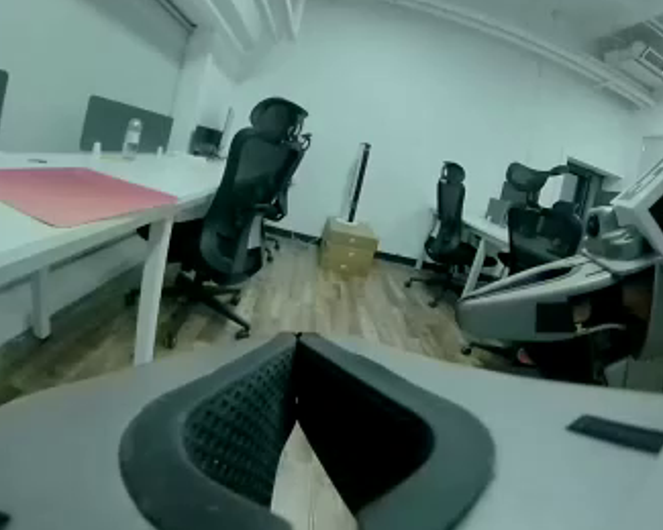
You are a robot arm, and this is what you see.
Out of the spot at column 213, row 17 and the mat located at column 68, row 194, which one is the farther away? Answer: the spot at column 213, row 17
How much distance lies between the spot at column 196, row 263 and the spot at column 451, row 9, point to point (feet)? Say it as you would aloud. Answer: eleven feet
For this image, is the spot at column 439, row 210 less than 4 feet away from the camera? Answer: nope
